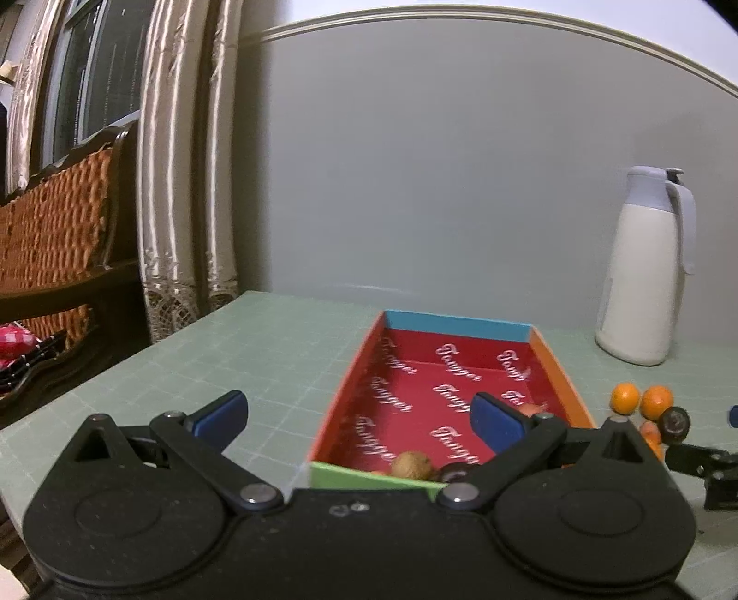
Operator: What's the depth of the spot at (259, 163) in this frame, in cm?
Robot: 60.3
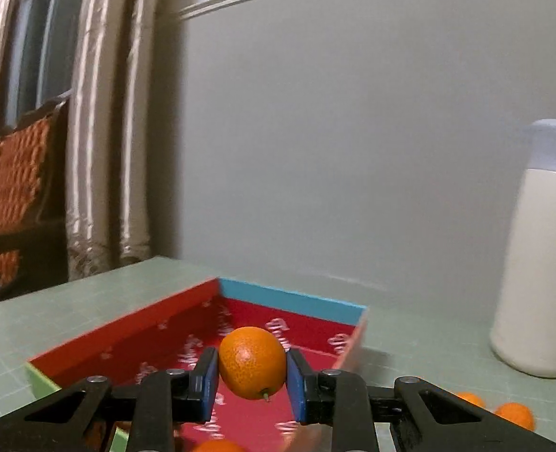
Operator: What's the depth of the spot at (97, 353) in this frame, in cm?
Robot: 23.1
